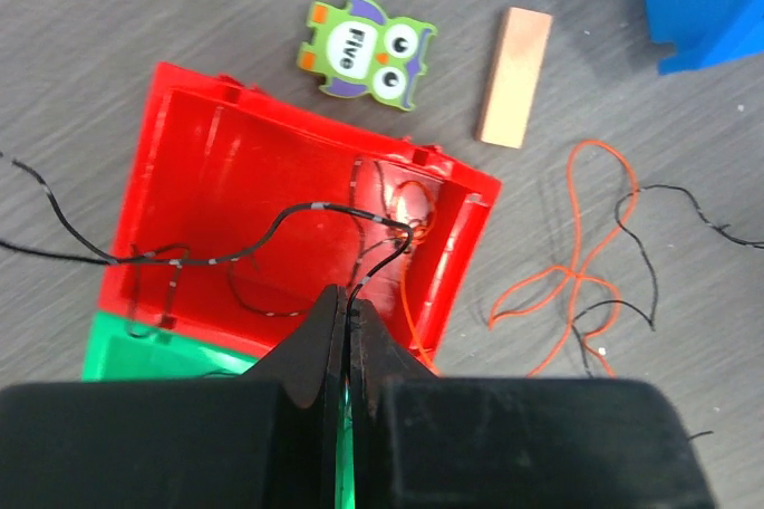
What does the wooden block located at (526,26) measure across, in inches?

Around 1.0 in across.

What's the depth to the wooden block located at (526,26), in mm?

Estimated at 267 mm.

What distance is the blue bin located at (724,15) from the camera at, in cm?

Its depth is about 21.4 cm.

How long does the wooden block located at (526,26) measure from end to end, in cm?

Looks like 7.4 cm.

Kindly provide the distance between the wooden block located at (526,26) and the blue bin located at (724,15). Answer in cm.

About 9.0 cm.

